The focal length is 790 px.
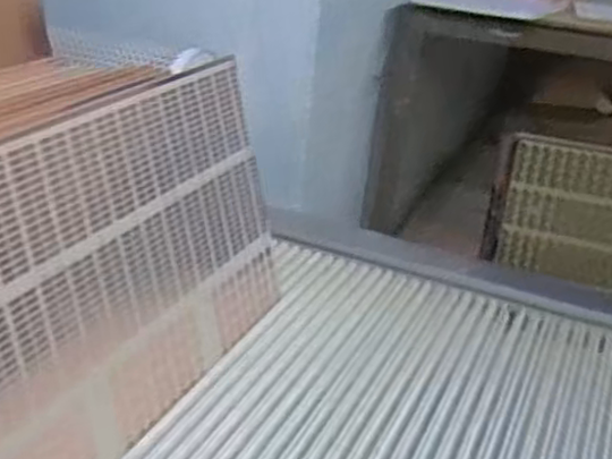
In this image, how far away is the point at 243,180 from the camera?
0.855m

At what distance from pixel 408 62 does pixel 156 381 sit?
1020 mm

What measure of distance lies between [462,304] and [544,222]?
2.371 feet

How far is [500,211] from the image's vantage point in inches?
65.54

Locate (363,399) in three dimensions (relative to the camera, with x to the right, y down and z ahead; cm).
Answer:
(5.2, 16.1, 77.0)

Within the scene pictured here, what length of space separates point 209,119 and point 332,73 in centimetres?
52.4

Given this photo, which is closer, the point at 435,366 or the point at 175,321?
the point at 175,321

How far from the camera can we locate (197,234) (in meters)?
0.771

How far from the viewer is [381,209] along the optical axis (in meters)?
1.720

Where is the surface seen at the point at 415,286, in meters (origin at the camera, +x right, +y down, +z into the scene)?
(0.130, 0.068, 0.980)

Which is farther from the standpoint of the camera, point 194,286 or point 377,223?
point 377,223

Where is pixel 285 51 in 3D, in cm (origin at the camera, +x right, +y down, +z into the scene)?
(-3.4, -27.7, 120.9)

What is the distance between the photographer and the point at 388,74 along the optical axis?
1.562m

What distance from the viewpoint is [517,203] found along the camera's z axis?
1.618m

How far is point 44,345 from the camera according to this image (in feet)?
1.896

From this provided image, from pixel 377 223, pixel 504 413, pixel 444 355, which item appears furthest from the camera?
pixel 377 223

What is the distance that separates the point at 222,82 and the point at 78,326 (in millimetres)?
323

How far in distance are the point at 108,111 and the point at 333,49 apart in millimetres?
652

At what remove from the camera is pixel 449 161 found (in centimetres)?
242.1

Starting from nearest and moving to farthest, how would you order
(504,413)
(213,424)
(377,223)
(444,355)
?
(213,424)
(504,413)
(444,355)
(377,223)

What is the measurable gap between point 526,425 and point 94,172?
45.4 cm

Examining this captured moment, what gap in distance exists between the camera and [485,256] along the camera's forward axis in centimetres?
171.2

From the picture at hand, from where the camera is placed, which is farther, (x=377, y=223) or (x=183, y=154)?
(x=377, y=223)
